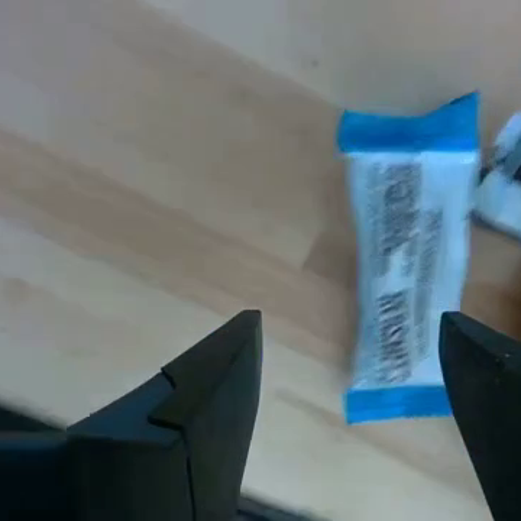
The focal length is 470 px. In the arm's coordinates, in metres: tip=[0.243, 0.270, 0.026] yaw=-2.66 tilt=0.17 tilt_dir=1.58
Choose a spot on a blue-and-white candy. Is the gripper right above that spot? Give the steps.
Blue-and-white candy: at (401, 297)
Going straight down, the gripper lands at: (365, 293)
Error right in the picture ≈ 0.009 m
Error up in the picture ≈ 0.000 m
Picture right, in the arm's axes = (cos(yaw), sin(yaw)) = (cos(-2.66), sin(-2.66)) = (-0.886, -0.463)
Picture up, in the arm's axes = (-sin(yaw), cos(yaw)) = (0.463, -0.886)
Move = error right · picture right + error up · picture up = 0.009 · (-0.886, -0.463) + 0.000 · (0.463, -0.886) = (-0.008, -0.004) m
Goal = tip + move = (0.243, 0.270) + (-0.008, -0.004) = (0.235, 0.266) m
Length of the move = √((-0.008)² + (-0.004)²) = 0.009 m
Lined up (within 0.02 m)? 0.009 < 0.02, so yes
